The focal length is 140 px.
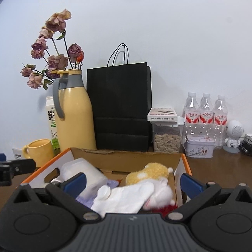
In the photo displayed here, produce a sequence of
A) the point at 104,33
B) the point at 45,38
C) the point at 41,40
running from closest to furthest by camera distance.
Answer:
the point at 41,40
the point at 45,38
the point at 104,33

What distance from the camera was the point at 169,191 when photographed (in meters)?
0.21

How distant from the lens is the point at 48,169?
1.000ft

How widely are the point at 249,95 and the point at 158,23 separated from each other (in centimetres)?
50.8

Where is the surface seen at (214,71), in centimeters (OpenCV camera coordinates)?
(36.1, -23.7, 49.1)

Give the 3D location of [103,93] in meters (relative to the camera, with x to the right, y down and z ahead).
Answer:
(-0.087, -0.127, 0.544)

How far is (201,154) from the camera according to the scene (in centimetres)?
45.2

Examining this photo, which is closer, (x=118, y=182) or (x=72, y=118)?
(x=118, y=182)

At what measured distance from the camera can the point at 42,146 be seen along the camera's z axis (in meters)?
0.42

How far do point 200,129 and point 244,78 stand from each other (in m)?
0.32

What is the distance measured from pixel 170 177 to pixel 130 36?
0.58 metres

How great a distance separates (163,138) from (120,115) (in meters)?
0.18

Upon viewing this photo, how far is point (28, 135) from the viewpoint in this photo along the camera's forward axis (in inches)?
35.18

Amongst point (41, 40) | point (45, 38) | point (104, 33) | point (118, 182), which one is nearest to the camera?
point (118, 182)

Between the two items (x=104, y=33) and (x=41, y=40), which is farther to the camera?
(x=104, y=33)

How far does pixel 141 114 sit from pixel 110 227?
470mm

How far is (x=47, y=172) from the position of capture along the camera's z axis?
29.9cm

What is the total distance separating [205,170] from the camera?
37.2cm

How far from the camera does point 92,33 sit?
594 millimetres

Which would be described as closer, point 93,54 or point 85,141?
point 85,141

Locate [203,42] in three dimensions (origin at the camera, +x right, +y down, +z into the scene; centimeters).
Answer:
(31.6, -36.5, 47.0)

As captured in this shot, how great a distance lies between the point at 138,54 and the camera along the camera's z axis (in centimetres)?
56.7

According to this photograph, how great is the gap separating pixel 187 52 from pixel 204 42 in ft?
0.32
